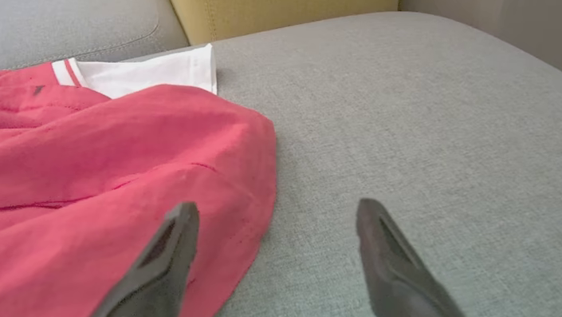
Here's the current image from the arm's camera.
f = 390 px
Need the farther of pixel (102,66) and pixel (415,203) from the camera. pixel (102,66)
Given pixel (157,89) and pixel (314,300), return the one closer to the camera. pixel (314,300)
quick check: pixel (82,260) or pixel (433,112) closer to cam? pixel (82,260)
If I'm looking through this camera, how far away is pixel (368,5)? about 22.5 inches
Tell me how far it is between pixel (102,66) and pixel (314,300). about 10.0 inches
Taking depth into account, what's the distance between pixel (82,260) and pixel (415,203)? about 6.3 inches
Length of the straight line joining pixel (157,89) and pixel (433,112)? about 7.1 inches
